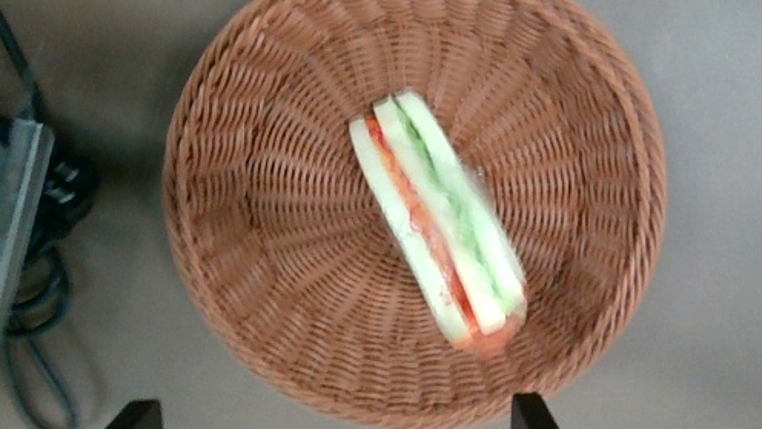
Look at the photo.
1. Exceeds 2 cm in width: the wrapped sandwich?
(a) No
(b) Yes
b
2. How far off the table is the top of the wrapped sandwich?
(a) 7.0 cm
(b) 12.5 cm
b
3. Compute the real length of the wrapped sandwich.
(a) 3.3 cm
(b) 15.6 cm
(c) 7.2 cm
b
